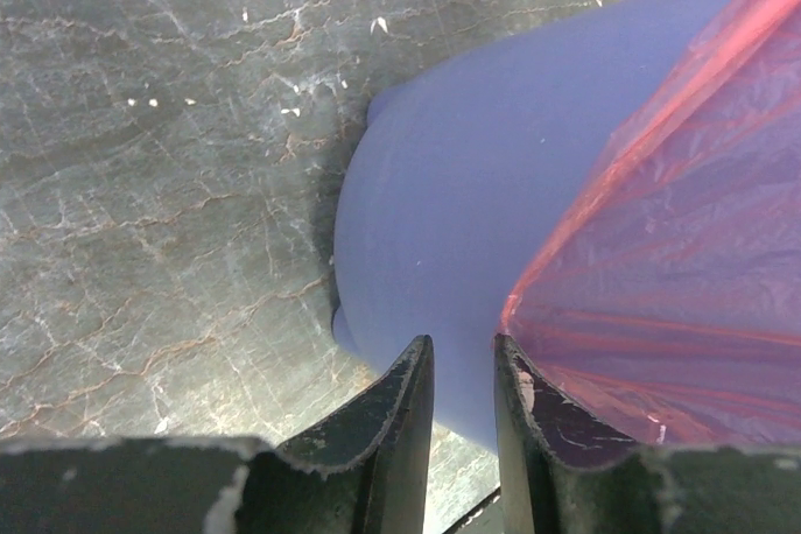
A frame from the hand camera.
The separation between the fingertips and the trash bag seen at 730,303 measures 7.3 centimetres.
